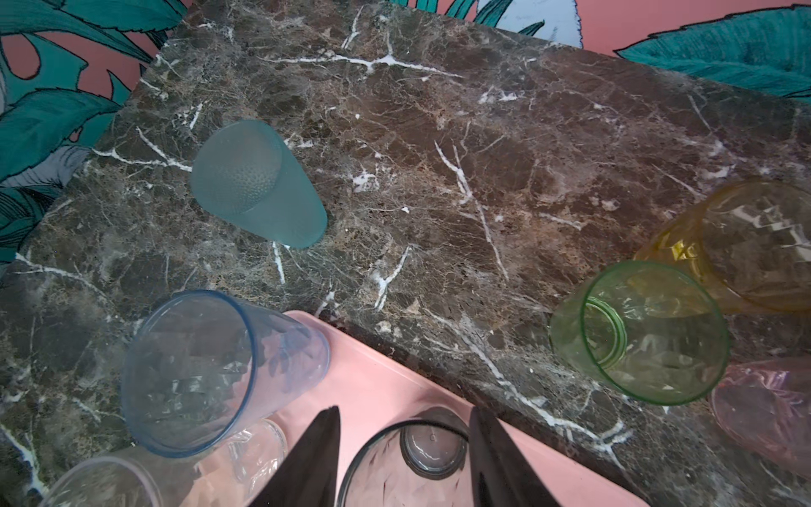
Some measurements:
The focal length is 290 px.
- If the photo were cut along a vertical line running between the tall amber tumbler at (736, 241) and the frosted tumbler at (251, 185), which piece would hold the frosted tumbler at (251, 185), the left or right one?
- left
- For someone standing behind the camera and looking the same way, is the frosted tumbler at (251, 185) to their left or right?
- left
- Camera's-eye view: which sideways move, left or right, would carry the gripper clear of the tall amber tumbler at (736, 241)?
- left
